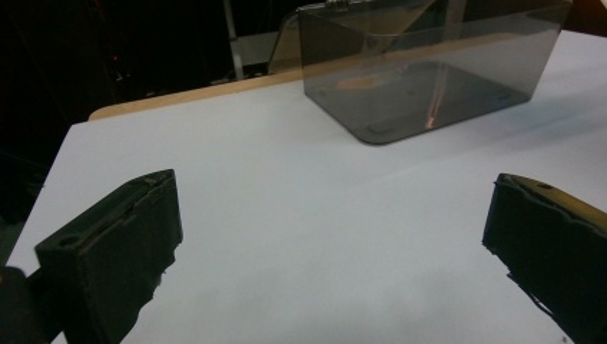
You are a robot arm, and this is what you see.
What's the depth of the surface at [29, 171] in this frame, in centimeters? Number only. 104.2
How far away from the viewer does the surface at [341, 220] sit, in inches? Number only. 8.6
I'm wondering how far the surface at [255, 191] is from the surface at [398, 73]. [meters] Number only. 0.152
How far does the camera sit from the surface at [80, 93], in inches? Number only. 45.3
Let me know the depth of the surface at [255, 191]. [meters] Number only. 0.249
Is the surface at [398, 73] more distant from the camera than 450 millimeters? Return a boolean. False
